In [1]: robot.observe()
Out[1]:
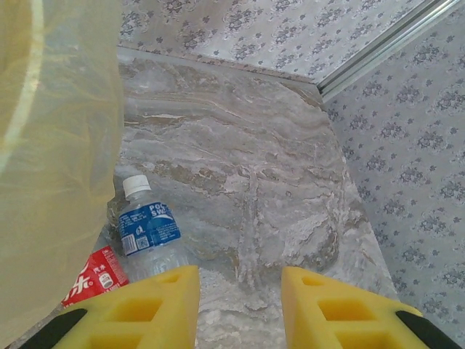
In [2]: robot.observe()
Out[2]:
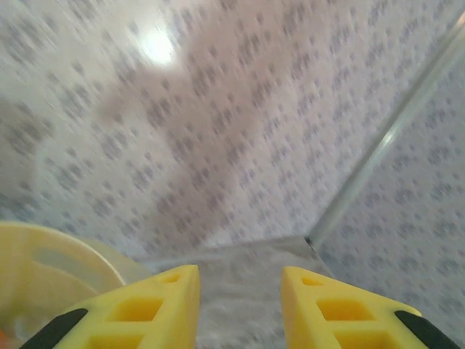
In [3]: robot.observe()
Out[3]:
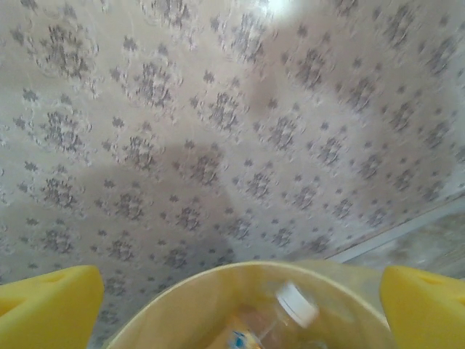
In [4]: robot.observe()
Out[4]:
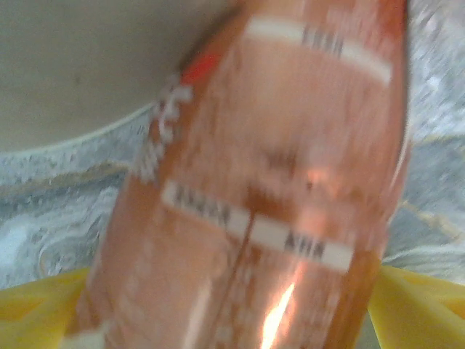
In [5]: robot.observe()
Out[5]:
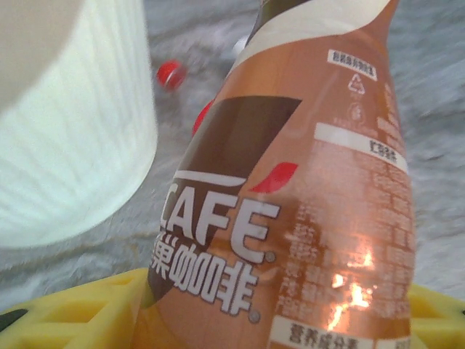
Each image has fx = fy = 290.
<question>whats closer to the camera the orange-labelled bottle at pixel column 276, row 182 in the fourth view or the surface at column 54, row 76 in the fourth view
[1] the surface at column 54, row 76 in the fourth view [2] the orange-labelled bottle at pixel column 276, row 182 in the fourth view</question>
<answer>2</answer>
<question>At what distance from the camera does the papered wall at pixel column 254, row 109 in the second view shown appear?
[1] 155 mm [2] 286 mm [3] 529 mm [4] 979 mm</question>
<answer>3</answer>
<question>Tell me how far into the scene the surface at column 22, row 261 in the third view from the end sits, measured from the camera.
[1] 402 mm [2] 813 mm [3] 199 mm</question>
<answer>1</answer>
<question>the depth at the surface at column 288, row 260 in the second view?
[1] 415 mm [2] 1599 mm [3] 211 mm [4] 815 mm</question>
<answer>4</answer>
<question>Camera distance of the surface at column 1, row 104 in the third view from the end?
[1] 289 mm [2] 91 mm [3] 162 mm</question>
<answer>1</answer>
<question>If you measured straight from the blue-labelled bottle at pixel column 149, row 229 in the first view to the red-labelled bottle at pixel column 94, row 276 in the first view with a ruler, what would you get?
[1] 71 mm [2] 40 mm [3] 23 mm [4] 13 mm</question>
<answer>1</answer>
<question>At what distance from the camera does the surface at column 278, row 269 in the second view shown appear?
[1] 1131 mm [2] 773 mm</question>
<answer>2</answer>
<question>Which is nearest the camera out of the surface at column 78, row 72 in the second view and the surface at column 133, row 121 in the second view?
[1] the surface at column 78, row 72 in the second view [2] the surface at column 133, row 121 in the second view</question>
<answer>1</answer>
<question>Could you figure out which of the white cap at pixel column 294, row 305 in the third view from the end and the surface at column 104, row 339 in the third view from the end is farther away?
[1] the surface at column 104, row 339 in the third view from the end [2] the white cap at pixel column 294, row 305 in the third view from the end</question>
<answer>1</answer>
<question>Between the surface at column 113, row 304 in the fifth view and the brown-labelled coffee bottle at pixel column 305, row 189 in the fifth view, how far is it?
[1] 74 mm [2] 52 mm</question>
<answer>2</answer>
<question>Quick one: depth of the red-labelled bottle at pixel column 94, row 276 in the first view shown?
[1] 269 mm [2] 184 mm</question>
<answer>1</answer>
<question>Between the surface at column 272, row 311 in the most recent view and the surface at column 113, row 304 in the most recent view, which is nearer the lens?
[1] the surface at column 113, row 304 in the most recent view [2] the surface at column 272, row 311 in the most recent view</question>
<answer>2</answer>
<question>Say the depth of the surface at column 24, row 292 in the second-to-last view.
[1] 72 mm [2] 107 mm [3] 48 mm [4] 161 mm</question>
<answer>1</answer>
